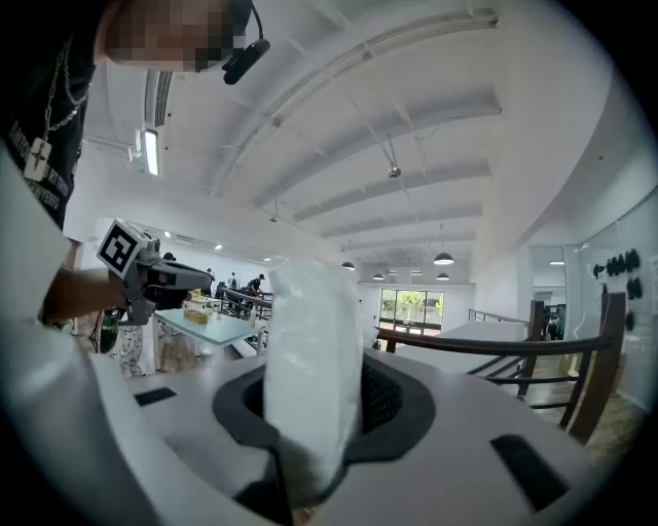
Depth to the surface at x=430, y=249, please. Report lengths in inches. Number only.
210
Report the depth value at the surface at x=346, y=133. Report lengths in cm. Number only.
201
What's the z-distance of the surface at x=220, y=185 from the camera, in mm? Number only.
2860
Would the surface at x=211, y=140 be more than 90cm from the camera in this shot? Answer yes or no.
Yes.
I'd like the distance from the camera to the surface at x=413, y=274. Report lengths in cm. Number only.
637
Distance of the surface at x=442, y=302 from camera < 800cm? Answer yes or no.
Yes.
